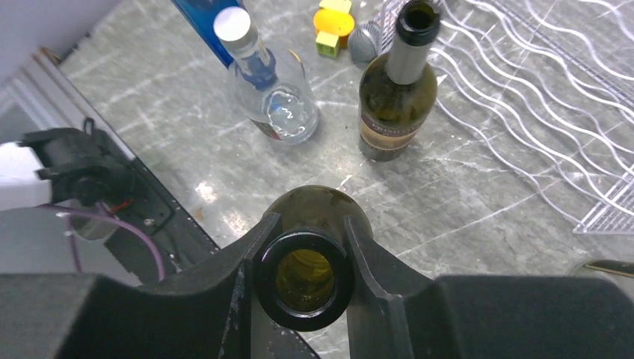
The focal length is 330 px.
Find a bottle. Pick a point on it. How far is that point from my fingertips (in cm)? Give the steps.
Where the fingertips would meet: pixel (310, 218), depth ~ 14.9 cm
Bottle: pixel (397, 87), depth ~ 27.5 cm
Ahead = object depth - fingertip depth = 27.5 - 14.9 = 12.6 cm
Right of the fingertips ~ 6.9 cm
Down from the fingertips ~ -9.5 cm
Distance = sqrt(ahead**2 + right**2 + down**2) = sqrt(12.6**2 + 6.9**2 + (-9.5)**2) = 17.2 cm
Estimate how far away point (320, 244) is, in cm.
9.9
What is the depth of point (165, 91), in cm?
53.8
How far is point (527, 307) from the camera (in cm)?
3.1
